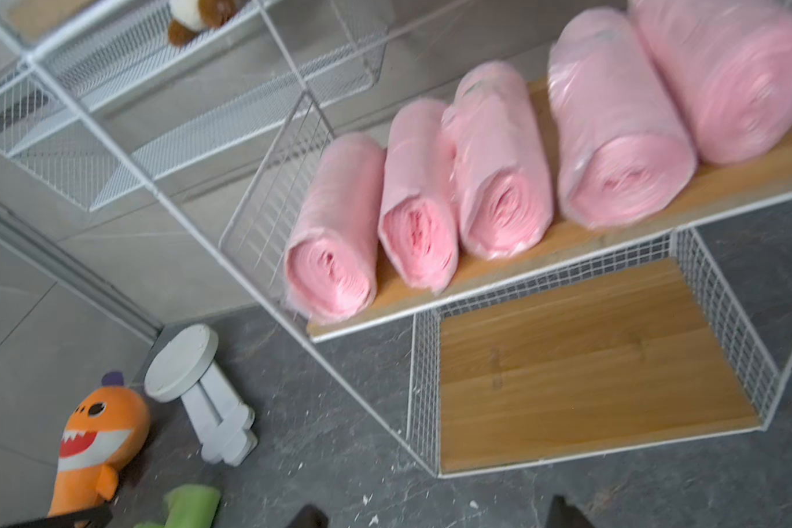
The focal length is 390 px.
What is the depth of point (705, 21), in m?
0.177
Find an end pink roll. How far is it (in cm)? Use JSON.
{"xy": [334, 242], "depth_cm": 21.4}
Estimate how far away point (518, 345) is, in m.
0.450
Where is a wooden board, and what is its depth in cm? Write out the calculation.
Pixel: (589, 367)
Opposite edges: (441, 383), (718, 343)
Span in pixels = sqrt((718 - 441)**2 + (383 - 343)**2) = 280 px
True span ~ 28.5 cm
Depth = focal length * true span / span in pixels = 390 * 28.5 / 280 = 39.7 cm
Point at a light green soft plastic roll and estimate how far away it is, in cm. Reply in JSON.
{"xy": [191, 499], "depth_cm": 47.2}
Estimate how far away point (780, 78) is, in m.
0.159
